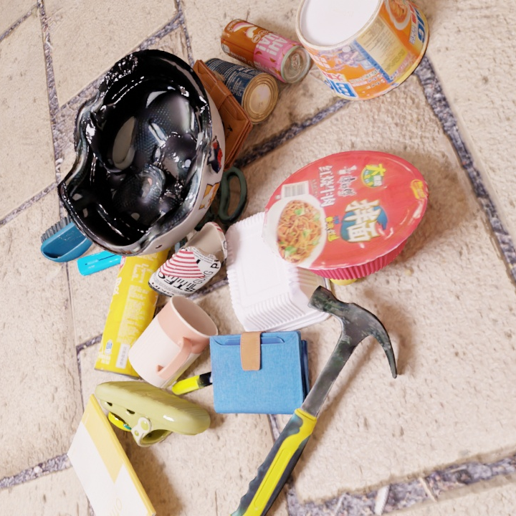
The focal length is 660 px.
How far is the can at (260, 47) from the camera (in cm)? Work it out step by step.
Edge pixels: (223, 28), (308, 71)
True size: about 14.1 cm
Apparent size = sqrt((308 - 223)^2 + (71 - 28)^2) = 95 px
Depth = focal length * true size / apparent size = 660 * 14.1 / 95 = 98.0 cm
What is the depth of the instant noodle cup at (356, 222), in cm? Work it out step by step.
Edge pixels: (265, 207), (427, 207)
True size: about 19.2 cm
Apparent size = 427 - 265 = 162 px
Depth = focal length * true size / apparent size = 660 * 19.2 / 162 = 78.2 cm
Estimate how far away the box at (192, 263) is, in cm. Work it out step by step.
Edge pixels: (156, 291), (222, 229)
True size: about 12.7 cm
Apparent size = sqrt((222 - 156)^2 + (291 - 229)^2) = 91 px
Depth = focal length * true size / apparent size = 660 * 12.7 / 91 = 92.1 cm
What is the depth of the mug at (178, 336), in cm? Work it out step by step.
Edge pixels: (201, 307), (143, 379)
True size: about 12.8 cm
Apparent size = sqrt((201 - 143)^2 + (379 - 307)^2) = 92 px
Depth = focal length * true size / apparent size = 660 * 12.8 / 92 = 91.8 cm
